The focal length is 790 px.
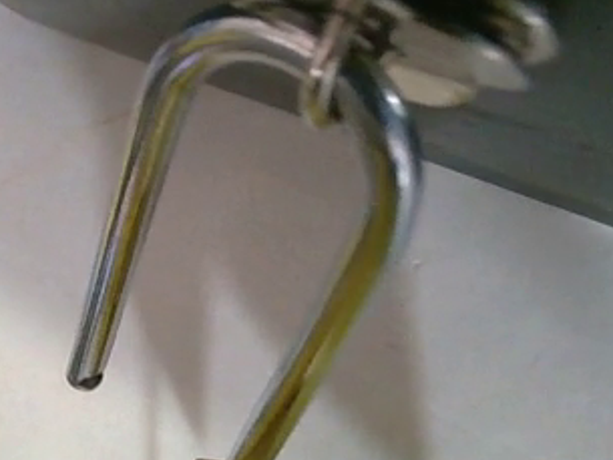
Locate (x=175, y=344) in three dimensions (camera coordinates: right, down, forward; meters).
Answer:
(-0.021, 0.018, 0.122)

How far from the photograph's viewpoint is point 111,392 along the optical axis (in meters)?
0.126

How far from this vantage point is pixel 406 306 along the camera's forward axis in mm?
108

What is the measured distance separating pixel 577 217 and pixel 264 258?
0.043m

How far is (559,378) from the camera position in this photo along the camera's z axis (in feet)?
0.320

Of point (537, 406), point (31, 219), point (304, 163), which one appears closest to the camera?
point (537, 406)

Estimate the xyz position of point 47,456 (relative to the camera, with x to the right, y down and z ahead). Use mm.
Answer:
(-44, 38, 129)

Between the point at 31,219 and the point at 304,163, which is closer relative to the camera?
the point at 304,163

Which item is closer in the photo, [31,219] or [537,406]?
[537,406]

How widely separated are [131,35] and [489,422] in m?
0.076

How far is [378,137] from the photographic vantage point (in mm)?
54

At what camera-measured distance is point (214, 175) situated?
12.6cm

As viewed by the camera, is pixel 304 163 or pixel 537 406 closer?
pixel 537 406

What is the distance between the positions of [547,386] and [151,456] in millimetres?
59

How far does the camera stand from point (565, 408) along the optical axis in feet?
0.317

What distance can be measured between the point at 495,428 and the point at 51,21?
0.343 ft

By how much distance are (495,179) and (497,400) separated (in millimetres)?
27

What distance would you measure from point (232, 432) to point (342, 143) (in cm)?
4.5

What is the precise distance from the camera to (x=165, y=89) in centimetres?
6.1

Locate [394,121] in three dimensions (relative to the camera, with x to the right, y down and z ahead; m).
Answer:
(0.006, -0.007, 0.054)

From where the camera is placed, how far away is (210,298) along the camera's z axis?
121 mm

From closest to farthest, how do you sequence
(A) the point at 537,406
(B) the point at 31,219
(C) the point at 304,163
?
(A) the point at 537,406
(C) the point at 304,163
(B) the point at 31,219

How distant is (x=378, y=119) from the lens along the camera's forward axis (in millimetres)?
53
